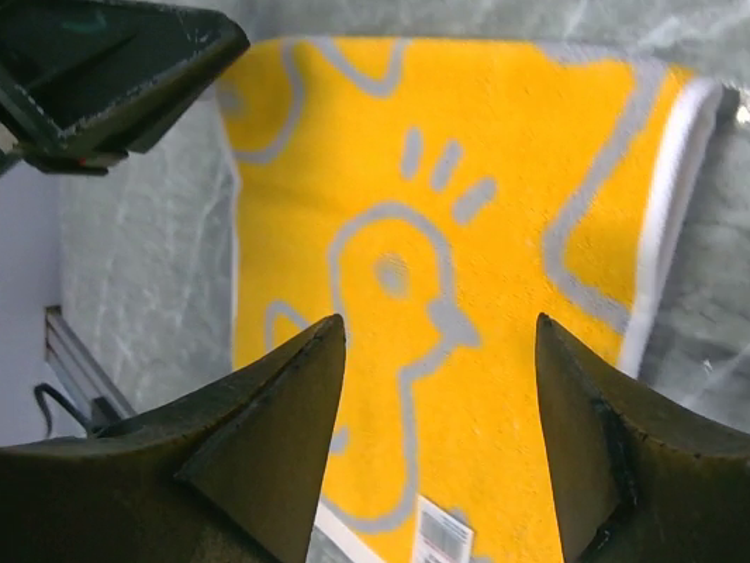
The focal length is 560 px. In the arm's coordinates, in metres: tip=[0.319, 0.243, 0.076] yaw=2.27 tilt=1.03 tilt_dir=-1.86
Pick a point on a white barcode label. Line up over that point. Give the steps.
White barcode label: pixel (441, 552)
Where the gripper would land: (545, 308)
Gap right in the picture: about -0.056 m
Gap up in the picture: about -0.113 m
Picture right, in the arm's axes = (cos(yaw), sin(yaw)) = (cos(2.27), sin(2.27)) = (-0.644, 0.765)
Picture up, in the arm's axes = (-sin(yaw), cos(yaw)) = (-0.765, -0.644)
Move = gap right * picture right + gap up * picture up = -0.056 * (-0.644, 0.765) + (-0.113) * (-0.765, -0.644) = (0.123, 0.030) m
Target = tip + move = (0.319, 0.243) + (0.123, 0.030) = (0.442, 0.273) m
Length of the move = sqrt(0.123^2 + 0.030^2) = 0.127 m
Lined up before moving (within 0.02 m)? 0.127 >= 0.02, so no
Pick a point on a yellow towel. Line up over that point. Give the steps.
Yellow towel: pixel (443, 190)
Where the gripper would land: (545, 308)
Gap right in the picture: about -0.045 m
Gap up in the picture: about 0.042 m
Picture right, in the arm's axes = (cos(yaw), sin(yaw)) = (cos(2.27), sin(2.27)) = (-0.644, 0.765)
Picture up, in the arm's axes = (-sin(yaw), cos(yaw)) = (-0.765, -0.644)
Move = gap right * picture right + gap up * picture up = -0.045 * (-0.644, 0.765) + 0.042 * (-0.765, -0.644) = (-0.003, -0.061) m
Target = tip + move = (0.319, 0.243) + (-0.003, -0.061) = (0.316, 0.182) m
Length of the move = sqrt((-0.003)^2 + (-0.061)^2) = 0.061 m
Lined up before moving (within 0.02 m)? 0.061 >= 0.02, so no
